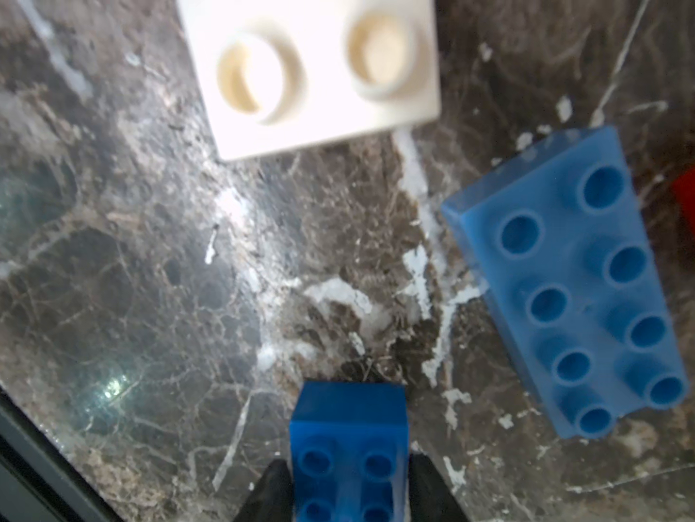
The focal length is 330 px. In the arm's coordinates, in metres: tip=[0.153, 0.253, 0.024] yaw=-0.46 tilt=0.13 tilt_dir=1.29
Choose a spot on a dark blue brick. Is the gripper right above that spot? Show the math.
Dark blue brick: pixel (349, 484)
Where the gripper would land: (351, 476)
Error right in the picture ~ -0.001 m
Error up in the picture ~ 0.004 m
Picture right, in the arm's axes = (cos(yaw), sin(yaw)) = (cos(-0.46), sin(-0.46)) = (0.896, -0.444)
Picture up, in the arm's axes = (-sin(yaw), cos(yaw)) = (0.444, 0.896)
Move = error right * picture right + error up * picture up = -0.001 * (0.896, -0.444) + 0.004 * (0.444, 0.896) = (0.001, 0.004) m
Goal = tip + move = (0.153, 0.253) + (0.001, 0.004) = (0.154, 0.257) m
Distance to move = sqrt(0.001**2 + 0.004**2) = 0.004 m
Lined up (within 0.02 m)? 0.004 < 0.02, so yes
